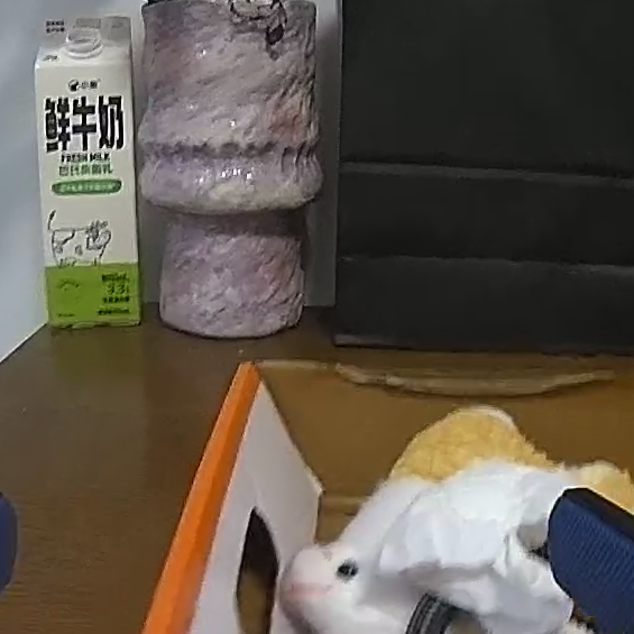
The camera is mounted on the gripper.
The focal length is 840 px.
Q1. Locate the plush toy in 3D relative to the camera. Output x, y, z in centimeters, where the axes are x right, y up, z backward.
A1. 1.9, -9.4, -23.5

